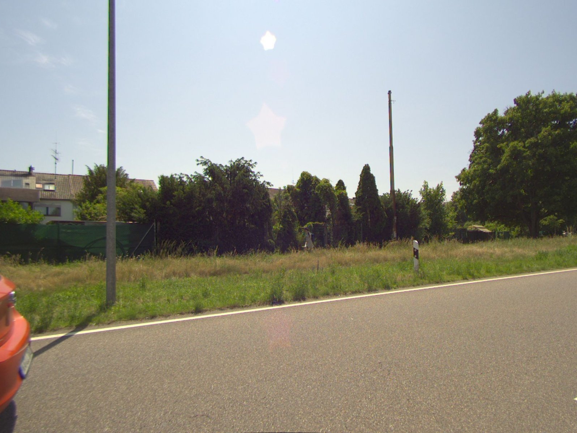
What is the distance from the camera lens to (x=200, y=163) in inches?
697

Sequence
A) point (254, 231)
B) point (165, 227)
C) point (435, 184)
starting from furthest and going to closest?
point (435, 184), point (254, 231), point (165, 227)

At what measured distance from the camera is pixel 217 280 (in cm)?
848

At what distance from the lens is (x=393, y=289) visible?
25.8ft

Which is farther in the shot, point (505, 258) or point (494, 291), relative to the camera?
point (505, 258)

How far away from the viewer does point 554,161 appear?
3459cm

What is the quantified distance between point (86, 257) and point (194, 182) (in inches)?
607

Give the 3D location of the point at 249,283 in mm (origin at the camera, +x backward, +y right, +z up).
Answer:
(-8041, -881, -1450)

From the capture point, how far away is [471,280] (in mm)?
9017

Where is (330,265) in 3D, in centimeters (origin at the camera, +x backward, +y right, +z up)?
(-1002, 118, -132)

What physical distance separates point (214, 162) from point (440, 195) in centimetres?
1912

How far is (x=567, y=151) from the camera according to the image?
36167 millimetres

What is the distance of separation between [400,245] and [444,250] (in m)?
1.86

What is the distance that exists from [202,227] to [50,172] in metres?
41.4

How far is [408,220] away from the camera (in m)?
25.2

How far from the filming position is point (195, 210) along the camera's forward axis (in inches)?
676

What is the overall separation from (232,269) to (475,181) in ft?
118

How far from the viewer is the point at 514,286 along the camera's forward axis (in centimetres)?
805

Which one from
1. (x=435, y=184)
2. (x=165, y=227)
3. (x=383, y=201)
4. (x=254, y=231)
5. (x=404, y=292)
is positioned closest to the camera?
(x=404, y=292)

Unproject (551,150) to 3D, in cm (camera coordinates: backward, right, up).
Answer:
(-3306, 2431, 588)

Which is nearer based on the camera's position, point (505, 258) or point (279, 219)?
point (505, 258)

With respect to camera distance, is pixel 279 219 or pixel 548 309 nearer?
pixel 548 309

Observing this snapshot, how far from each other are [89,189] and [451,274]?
28.8m
